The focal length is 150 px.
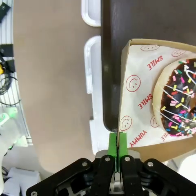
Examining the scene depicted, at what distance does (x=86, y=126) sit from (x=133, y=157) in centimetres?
45.4

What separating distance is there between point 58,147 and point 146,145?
1.566 feet

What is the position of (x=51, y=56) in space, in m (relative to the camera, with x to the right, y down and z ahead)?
(-0.154, -0.135, 0.460)

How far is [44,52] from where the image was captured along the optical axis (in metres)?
0.454

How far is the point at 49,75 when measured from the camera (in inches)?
18.94

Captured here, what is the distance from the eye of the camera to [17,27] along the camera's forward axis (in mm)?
419

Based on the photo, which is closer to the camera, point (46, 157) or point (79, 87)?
point (79, 87)

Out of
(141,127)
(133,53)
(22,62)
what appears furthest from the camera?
(22,62)

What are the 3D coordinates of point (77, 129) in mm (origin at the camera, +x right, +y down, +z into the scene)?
(-80, 119, 555)

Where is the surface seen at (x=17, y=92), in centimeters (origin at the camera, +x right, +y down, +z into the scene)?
(-39.2, -2.9, 64.8)

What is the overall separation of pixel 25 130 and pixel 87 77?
0.503 meters

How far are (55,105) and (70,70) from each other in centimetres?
13.7

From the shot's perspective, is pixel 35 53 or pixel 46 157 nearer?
pixel 35 53

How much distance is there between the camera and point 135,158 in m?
0.102

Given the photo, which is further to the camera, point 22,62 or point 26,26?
point 22,62

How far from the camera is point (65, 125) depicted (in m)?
0.548

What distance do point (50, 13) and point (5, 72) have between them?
14.53 inches

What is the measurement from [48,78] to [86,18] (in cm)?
23.1

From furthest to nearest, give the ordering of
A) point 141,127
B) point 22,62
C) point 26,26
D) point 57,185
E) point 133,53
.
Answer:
point 22,62 > point 26,26 > point 141,127 > point 133,53 > point 57,185

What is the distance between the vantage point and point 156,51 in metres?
0.160

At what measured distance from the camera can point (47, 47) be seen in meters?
0.448

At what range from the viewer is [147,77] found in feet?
0.548

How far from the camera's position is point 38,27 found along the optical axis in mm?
424
